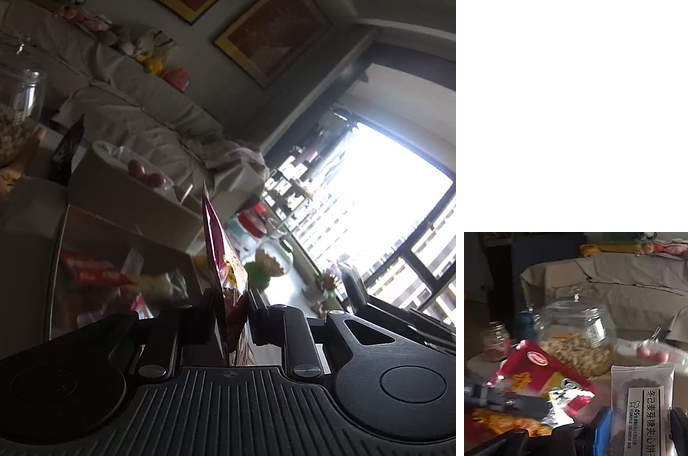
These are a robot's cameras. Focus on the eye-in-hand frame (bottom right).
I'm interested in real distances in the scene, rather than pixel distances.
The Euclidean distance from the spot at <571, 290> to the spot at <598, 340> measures 1.42 metres.
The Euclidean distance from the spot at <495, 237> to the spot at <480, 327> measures 0.89 metres.
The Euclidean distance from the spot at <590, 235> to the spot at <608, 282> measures 0.68 metres.
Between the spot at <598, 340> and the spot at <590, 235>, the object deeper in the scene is the spot at <590, 235>.
